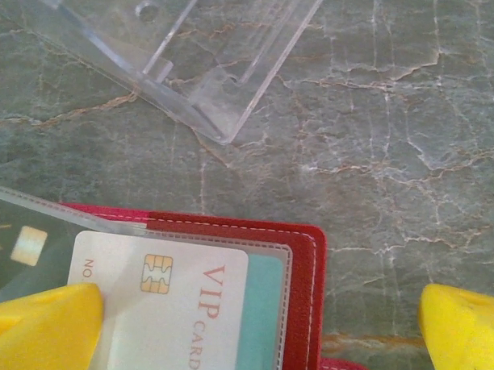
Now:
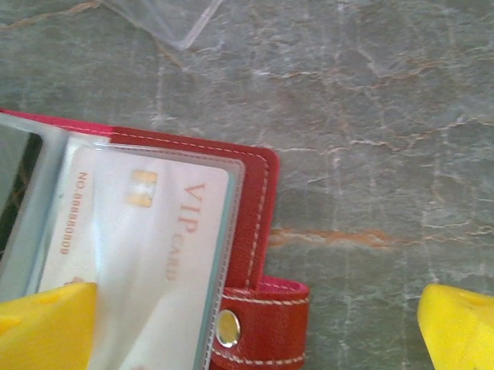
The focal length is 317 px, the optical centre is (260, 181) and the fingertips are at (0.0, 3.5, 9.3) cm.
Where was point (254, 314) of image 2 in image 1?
out of view
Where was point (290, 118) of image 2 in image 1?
[341, 216]
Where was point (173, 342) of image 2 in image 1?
out of view
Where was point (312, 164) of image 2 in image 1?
[367, 264]
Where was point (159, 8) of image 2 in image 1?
[198, 101]
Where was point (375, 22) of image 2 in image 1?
[423, 112]
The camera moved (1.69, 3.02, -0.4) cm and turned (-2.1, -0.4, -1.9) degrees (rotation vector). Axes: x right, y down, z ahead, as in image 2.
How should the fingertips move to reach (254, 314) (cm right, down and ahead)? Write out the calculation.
Same point in image 1: out of view, so can't triangulate
Depth ≈ 8.8 cm
Right of the camera = (x − centre x) × depth ÷ focal length = (254 − 260) × 8.8 ÷ 317 = -0.2 cm
Down from the camera = (y − centre y) × depth ÷ focal length = (314 − 181) × 8.8 ÷ 317 = 3.7 cm
From the fingertips = (right, down, depth) − fingertips = (-0.2, 3.7, 8.8) − (0.0, 3.5, 9.3) = (-0.2, 0.2, -0.5) cm
Between the fingers? yes
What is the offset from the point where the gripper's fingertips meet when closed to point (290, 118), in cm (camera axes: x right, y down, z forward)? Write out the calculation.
Same point in image 1: (341, 216)
Lens distortion: small
With the camera's turn undone = (341, 216) rotated by (2.1, 0.4, 1.9) degrees = (342, 207)
Parallax in y = 207 − 118 = 89 px
Pixels from centre = 207 − 181 = 26 px
Depth = (focal length × move down − pixels from centre × move ahead) ÷ parallax = (317 × 3.02 − 26 × (-0.4)) ÷ 89 = (957.34 − (-10.4)) ÷ 89 = 967.74 ÷ 89 = 10.9 cm
Right of the camera = (x − centre x) × depth ÷ focal length = (290 − 260) × 10.9 ÷ 317 = 1.0 cm
Down from the camera = (y − centre y) × depth ÷ focal length = (118 − 181) × 10.9 ÷ 317 = -2.2 cm
From the fingertips = (right, down, depth) − fingertips = (1.0, -2.2, 10.9) − (0.0, 3.5, 9.3) = (1.0, -5.7, 1.6) cm
Between the fingers? no
